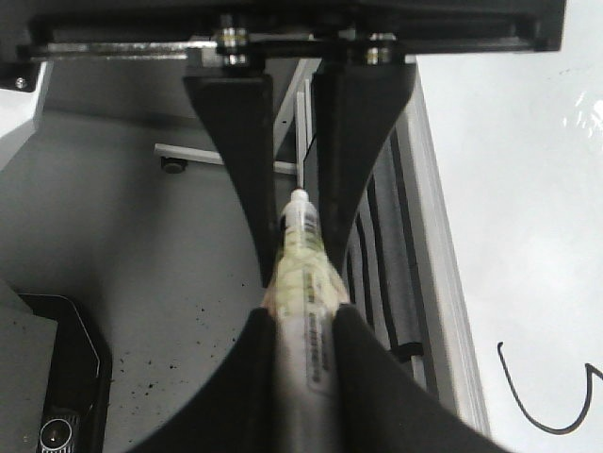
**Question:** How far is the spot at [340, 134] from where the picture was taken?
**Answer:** 13 cm

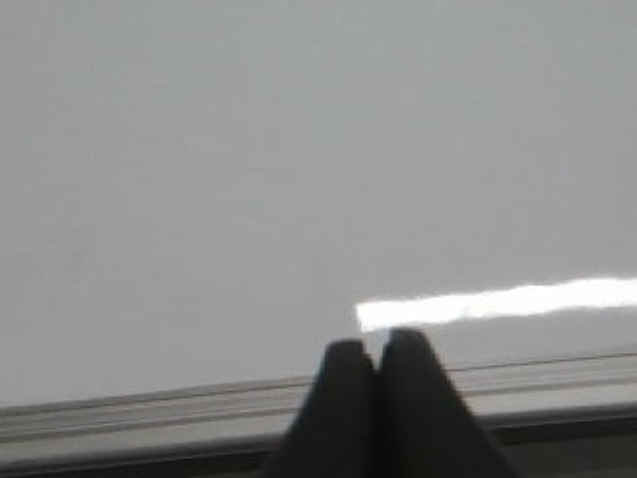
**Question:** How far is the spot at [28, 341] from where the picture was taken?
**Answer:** 33 cm

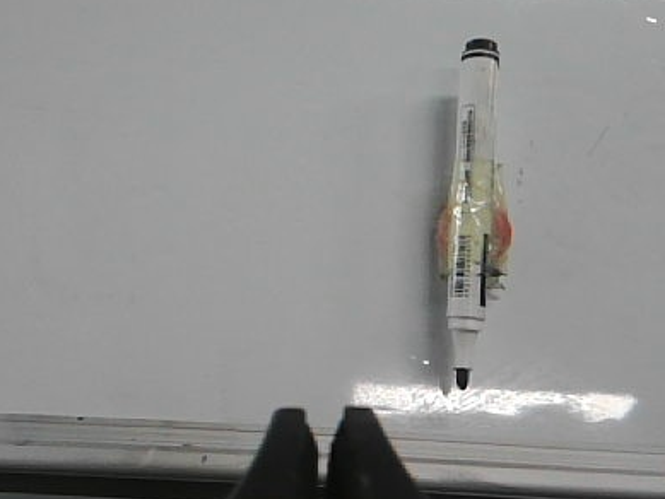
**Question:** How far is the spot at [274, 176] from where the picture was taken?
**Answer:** 34 cm

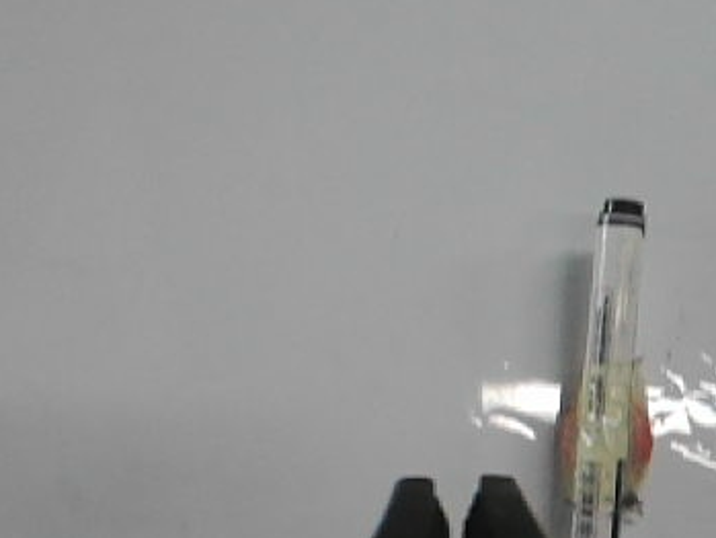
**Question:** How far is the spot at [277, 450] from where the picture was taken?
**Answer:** 33 cm

